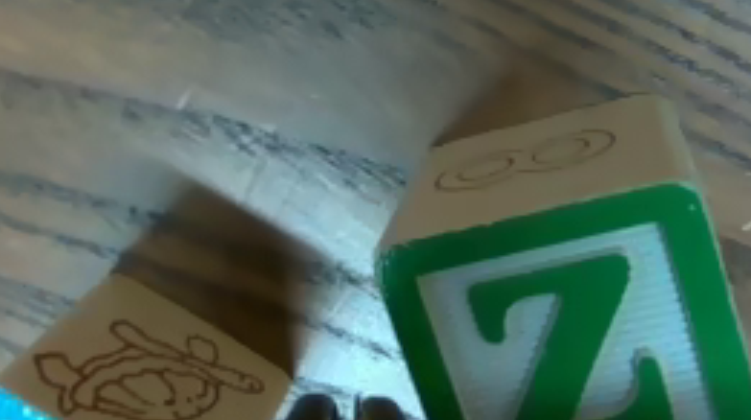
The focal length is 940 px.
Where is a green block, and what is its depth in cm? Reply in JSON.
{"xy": [553, 274], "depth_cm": 8.4}
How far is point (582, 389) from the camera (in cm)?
8.6
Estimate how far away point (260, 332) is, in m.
0.128
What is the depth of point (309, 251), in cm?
12.3
